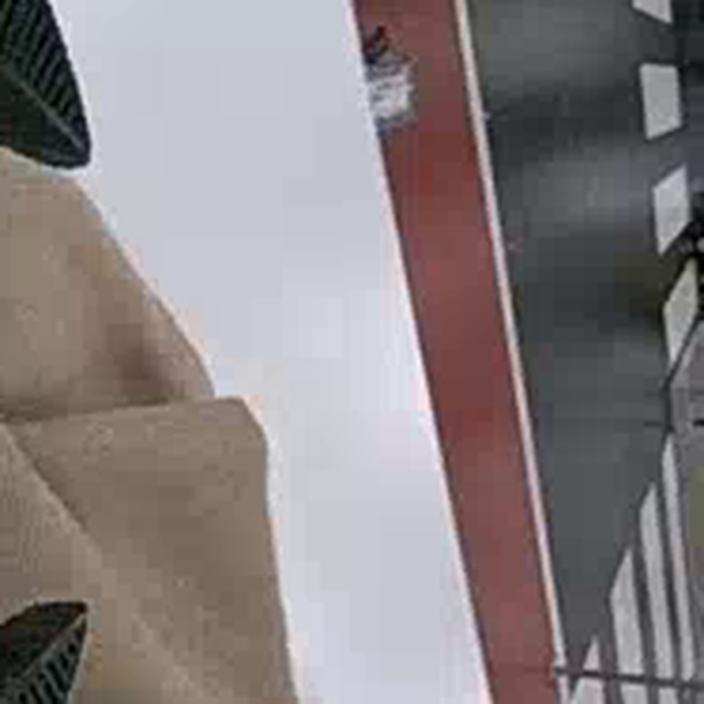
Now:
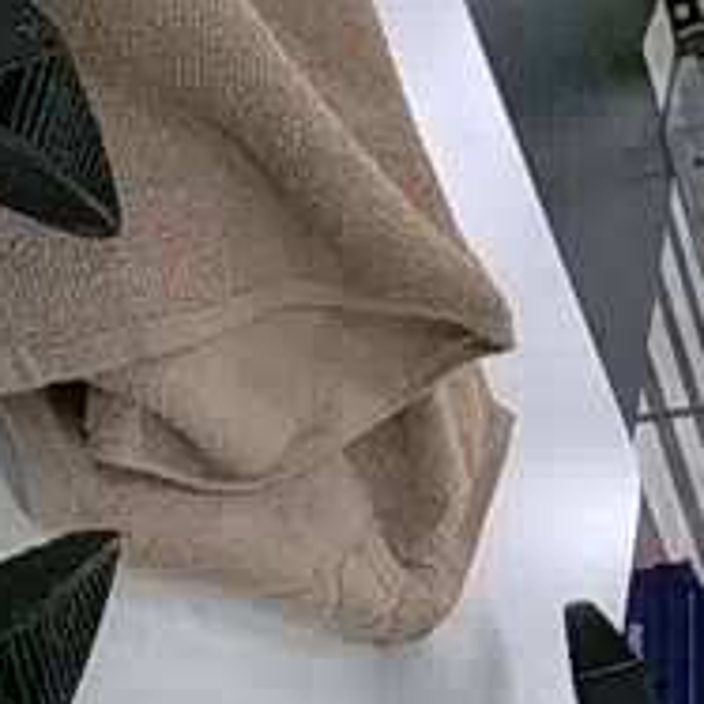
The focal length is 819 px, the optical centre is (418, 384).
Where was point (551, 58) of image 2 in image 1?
[573, 306]
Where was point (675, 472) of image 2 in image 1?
out of view
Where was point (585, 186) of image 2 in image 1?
[580, 428]
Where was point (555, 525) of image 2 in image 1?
out of view
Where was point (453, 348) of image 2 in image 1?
out of view
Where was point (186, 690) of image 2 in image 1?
out of view
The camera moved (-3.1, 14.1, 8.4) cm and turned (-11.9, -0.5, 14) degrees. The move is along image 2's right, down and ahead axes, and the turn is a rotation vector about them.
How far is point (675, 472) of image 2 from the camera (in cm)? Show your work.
Same point in image 1: out of view, so can't triangulate
Depth ≈ 477.8 cm
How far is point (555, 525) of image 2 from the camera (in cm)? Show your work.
Same point in image 1: out of view, so can't triangulate
Depth ≈ 57.6 cm
